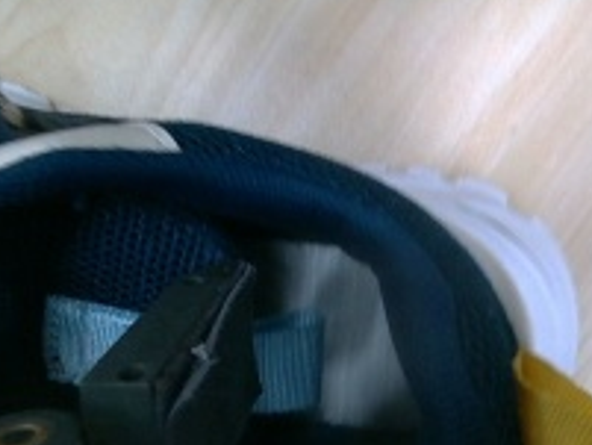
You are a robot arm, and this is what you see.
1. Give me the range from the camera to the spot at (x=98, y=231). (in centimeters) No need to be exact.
approximately 12cm
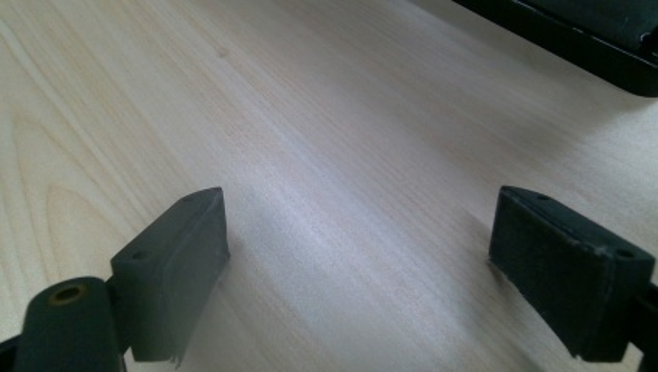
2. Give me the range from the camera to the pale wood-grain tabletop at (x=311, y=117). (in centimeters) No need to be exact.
approximately 13cm
